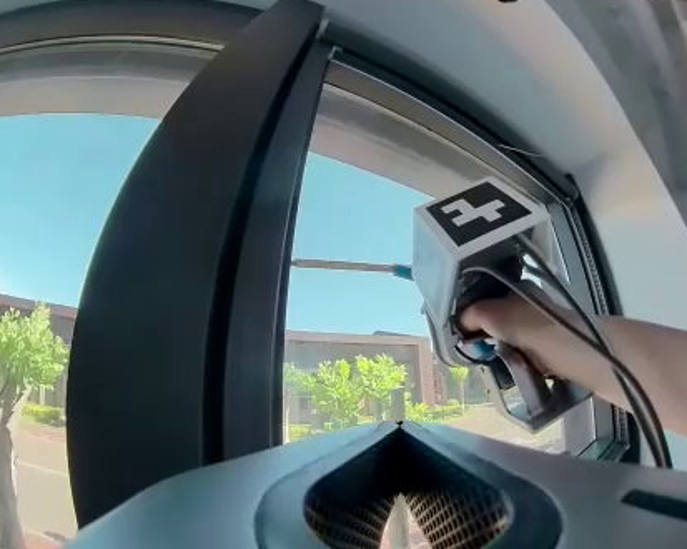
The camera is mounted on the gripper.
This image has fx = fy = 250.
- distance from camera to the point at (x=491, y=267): 13.6 centimeters
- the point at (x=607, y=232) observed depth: 50.9 centimeters
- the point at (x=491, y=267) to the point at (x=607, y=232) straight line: 80.1 centimeters
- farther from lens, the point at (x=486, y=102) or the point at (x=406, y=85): The point at (x=486, y=102)
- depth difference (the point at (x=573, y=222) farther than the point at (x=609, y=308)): 9.8 centimeters
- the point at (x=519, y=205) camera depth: 12.5 centimeters
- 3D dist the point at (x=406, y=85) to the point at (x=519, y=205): 40.7 centimeters
